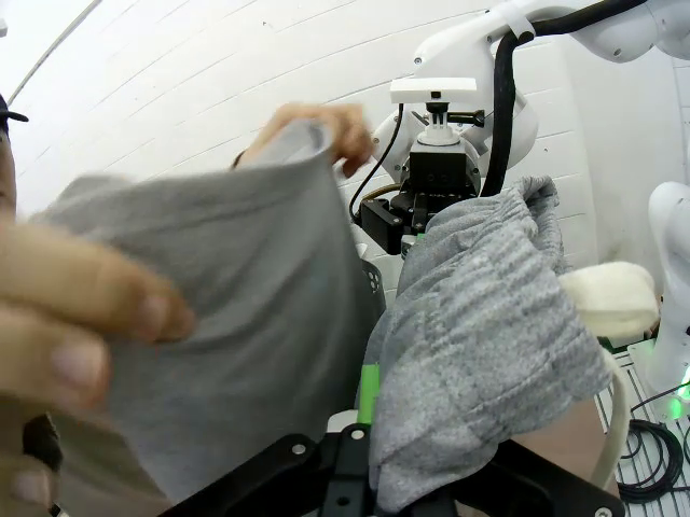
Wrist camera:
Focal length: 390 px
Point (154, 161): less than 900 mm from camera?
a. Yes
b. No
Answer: b
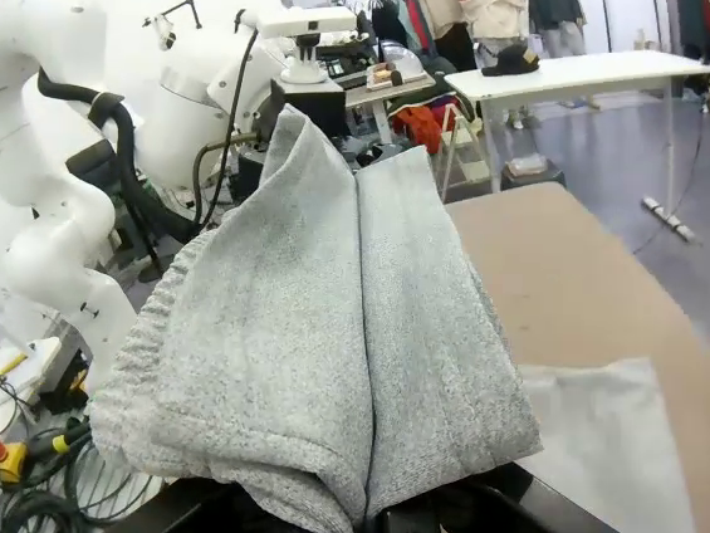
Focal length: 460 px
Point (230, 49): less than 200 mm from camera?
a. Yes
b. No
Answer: b
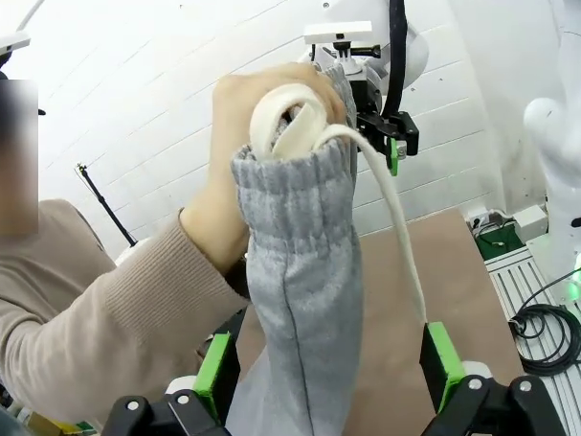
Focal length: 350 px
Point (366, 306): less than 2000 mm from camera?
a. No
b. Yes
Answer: b
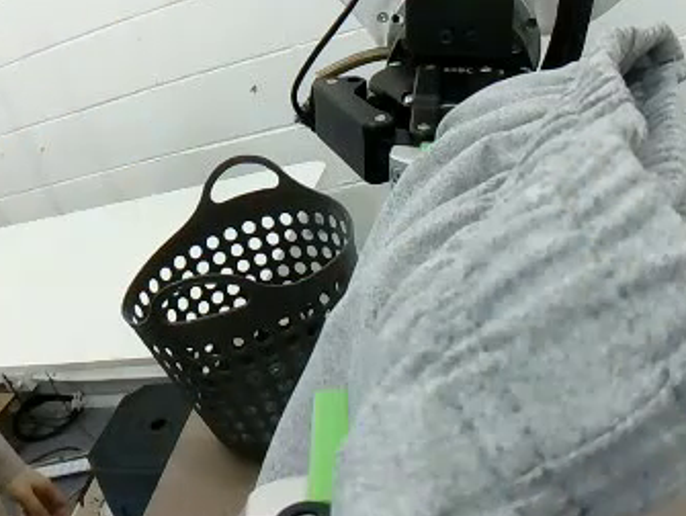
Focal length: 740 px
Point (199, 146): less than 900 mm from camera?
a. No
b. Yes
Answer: a
